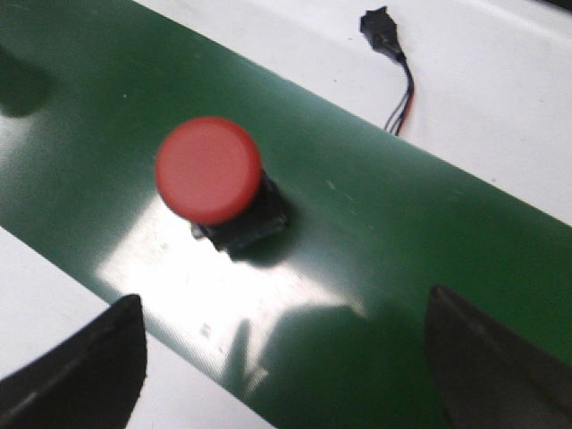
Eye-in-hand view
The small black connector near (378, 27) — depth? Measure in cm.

31.4 centimetres

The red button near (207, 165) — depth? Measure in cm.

14.1 centimetres

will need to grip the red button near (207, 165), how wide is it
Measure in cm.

3.4 centimetres

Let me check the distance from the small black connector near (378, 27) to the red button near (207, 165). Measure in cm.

22.6 centimetres

